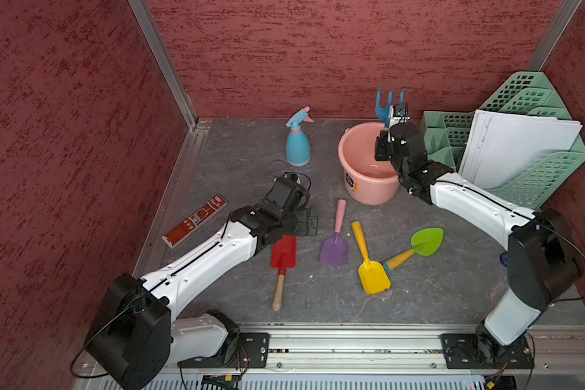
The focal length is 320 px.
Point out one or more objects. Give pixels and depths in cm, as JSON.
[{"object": "teal spray bottle pink trigger", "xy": [298, 147], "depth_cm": 106.8}, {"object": "red flat box", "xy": [174, 237], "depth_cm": 91.9}, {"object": "aluminium base rail", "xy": [269, 373], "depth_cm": 73.3}]
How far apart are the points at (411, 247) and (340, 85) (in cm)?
58.6
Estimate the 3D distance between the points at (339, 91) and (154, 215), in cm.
73.5
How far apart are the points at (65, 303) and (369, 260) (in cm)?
69.3
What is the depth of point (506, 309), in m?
0.586
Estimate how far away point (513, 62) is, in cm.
107.2
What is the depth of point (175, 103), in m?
1.161
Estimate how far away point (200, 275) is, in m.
0.477
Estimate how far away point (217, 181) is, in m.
1.056
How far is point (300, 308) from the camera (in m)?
0.818
